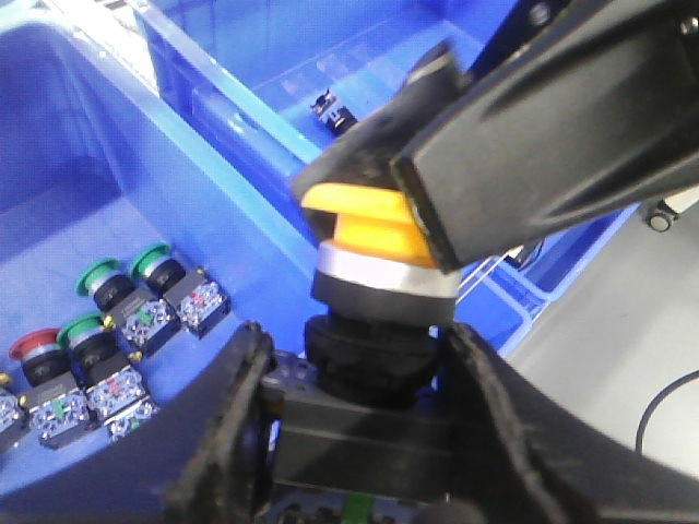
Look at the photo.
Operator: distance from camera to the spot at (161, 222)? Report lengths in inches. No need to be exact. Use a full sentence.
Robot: The depth of the spot at (161, 222) is 18 inches.
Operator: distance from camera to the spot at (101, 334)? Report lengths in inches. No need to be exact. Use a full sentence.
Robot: The depth of the spot at (101, 334) is 15 inches.
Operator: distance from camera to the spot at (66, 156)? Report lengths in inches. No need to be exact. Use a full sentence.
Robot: The depth of the spot at (66, 156) is 18 inches.
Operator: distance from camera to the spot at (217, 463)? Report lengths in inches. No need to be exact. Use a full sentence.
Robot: The depth of the spot at (217, 463) is 3 inches.
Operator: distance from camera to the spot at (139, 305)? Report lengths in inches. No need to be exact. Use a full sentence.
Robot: The depth of the spot at (139, 305) is 16 inches.
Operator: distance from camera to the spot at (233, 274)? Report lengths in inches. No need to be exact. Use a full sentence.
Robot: The depth of the spot at (233, 274) is 15 inches.
